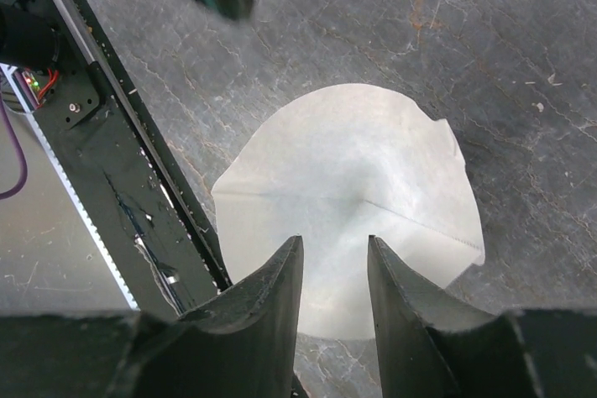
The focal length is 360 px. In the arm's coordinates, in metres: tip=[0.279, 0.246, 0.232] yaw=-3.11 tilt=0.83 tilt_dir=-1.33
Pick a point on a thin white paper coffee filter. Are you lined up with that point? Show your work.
Thin white paper coffee filter: at (344, 174)
Going straight down, the gripper lands at: (352, 230)
Gap right in the image ≈ -0.002 m
Gap up in the image ≈ 0.029 m
Image right, in the arm's axes = (cos(yaw), sin(yaw)) = (cos(-3.11), sin(-3.11)) = (-1.000, -0.032)
Image up, in the arm's axes = (-sin(yaw), cos(yaw)) = (0.032, -1.000)
Move = gap right × image right + gap up × image up = -0.002 × (-1.000, -0.032) + 0.029 × (0.032, -1.000) = (0.003, -0.029) m
Target = tip + move = (0.279, 0.246) + (0.003, -0.029) = (0.282, 0.217) m
Distance to move = √(0.003² + (-0.029)²) = 0.029 m
Lined up (within 0.02 m)? 0.029 ≥ 0.02, so no
